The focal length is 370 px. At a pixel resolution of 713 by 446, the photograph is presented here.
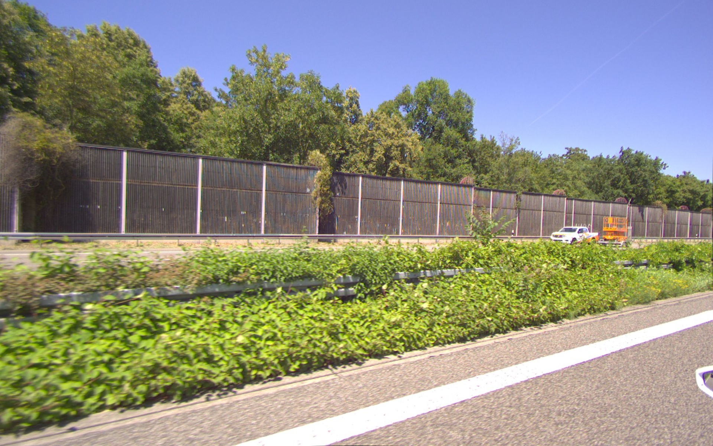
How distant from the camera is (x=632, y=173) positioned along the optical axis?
56447mm

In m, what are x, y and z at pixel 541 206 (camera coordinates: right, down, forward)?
(21.08, -2.14, 42.21)

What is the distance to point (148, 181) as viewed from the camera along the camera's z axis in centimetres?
2186

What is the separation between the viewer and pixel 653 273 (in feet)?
31.1

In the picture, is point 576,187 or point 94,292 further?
point 576,187

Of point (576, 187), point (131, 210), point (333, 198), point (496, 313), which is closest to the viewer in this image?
point (496, 313)

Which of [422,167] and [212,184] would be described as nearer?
[212,184]

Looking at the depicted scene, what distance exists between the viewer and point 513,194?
40.0m

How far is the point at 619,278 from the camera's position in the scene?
25.2 feet

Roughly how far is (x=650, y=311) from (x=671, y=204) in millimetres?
77914

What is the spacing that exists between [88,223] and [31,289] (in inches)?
826

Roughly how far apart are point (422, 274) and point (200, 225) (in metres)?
20.4

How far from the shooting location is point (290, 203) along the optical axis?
84.4 ft

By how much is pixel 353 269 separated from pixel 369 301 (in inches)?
28.9

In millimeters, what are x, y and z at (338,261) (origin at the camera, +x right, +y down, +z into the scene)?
(-312, 527, 5556)

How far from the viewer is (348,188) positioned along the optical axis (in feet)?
96.8

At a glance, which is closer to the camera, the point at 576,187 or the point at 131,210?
the point at 131,210

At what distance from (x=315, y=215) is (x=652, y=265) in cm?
1975

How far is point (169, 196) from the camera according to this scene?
73.4 ft

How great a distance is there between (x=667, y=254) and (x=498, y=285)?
9.16 meters

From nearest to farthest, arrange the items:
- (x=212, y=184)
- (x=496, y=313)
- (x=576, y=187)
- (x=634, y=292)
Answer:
1. (x=496, y=313)
2. (x=634, y=292)
3. (x=212, y=184)
4. (x=576, y=187)

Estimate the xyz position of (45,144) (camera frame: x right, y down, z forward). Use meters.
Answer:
(-15.82, -3.95, 18.41)

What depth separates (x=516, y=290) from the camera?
20.7ft
